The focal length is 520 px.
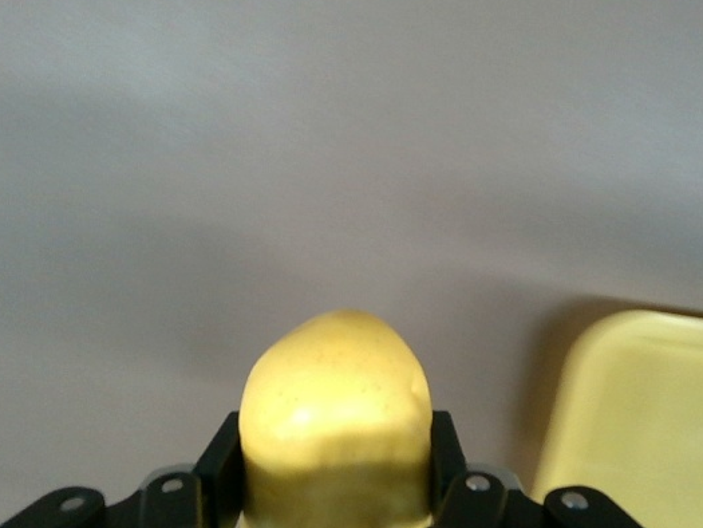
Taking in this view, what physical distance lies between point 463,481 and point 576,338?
0.619 feet

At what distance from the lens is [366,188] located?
0.908 feet

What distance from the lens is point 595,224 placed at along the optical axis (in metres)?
0.27

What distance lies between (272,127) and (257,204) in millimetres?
41

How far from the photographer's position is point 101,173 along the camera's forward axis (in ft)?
0.96

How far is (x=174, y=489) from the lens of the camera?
4.53 inches

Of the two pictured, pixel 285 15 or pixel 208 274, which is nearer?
pixel 285 15

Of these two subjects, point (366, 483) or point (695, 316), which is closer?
point (366, 483)

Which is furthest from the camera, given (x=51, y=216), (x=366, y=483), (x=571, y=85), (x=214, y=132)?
(x=51, y=216)

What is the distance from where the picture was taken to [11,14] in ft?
0.91

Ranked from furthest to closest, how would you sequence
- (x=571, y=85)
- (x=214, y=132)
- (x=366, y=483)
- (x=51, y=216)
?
(x=51, y=216), (x=214, y=132), (x=571, y=85), (x=366, y=483)

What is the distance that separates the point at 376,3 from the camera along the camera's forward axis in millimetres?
254

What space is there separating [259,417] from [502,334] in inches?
7.50

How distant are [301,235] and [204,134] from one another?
0.244 ft

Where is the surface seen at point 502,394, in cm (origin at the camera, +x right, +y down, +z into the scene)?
(8.7, 7.5, 29.3)

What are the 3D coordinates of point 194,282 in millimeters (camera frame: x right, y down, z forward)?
(-89, 10, 300)

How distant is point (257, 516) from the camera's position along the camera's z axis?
0.433 ft

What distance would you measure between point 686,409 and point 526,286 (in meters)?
0.12

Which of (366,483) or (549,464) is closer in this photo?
(366,483)

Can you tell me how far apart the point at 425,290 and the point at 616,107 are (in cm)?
13.4

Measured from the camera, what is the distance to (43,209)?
301mm

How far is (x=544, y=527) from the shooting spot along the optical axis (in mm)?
106

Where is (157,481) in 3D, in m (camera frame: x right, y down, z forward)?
(-0.043, 0.049, 0.117)
